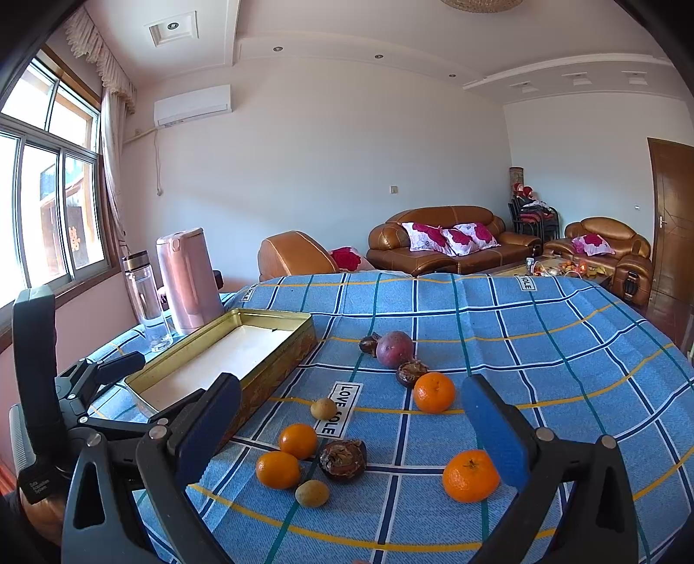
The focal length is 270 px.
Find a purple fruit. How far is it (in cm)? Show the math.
Pixel: (396, 347)
Edge pixels: (377, 359), (411, 339)
Apparent size = sqrt((411 - 377)**2 + (359 - 339)**2) = 39 px
Physical size ~ 5.2 cm
Distance = focal length * physical size / apparent size = 270 * 5.2 / 39 = 36.0 cm
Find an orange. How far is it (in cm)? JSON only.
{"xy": [471, 477], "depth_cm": 15.2}
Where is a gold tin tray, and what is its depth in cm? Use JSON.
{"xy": [263, 378], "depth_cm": 31.5}
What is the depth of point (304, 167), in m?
2.46
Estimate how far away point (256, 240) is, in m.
2.50
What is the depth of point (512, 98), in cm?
283.0
